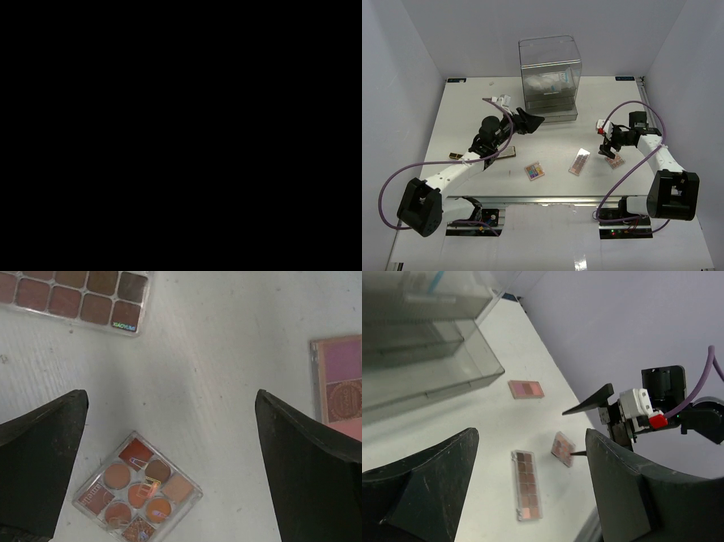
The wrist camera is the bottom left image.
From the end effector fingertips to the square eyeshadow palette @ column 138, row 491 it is twelve centimetres.
